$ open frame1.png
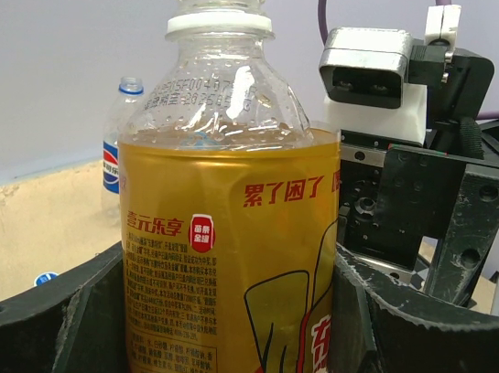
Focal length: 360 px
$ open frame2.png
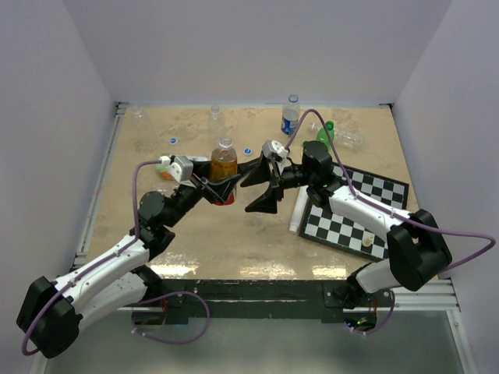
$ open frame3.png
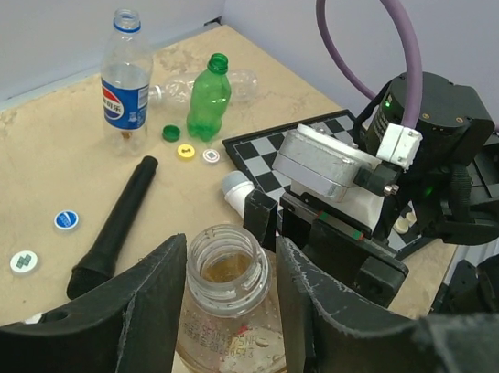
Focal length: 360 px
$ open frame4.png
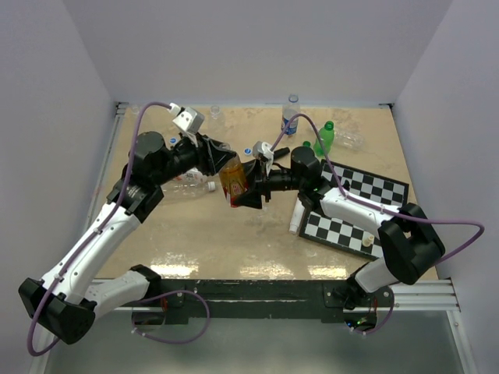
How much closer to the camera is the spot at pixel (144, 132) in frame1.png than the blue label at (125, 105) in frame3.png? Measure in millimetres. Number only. 390
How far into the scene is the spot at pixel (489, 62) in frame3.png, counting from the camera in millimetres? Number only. 605
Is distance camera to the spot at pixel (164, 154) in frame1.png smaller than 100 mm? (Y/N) Y
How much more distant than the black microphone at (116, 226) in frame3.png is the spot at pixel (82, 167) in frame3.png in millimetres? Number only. 75
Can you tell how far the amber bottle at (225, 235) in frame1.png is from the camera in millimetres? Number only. 84
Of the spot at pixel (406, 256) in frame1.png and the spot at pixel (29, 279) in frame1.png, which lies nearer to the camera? spot at pixel (406, 256) in frame1.png
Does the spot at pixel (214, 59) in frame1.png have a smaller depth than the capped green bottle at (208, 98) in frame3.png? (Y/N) Y
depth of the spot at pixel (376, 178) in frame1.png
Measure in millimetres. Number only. 214
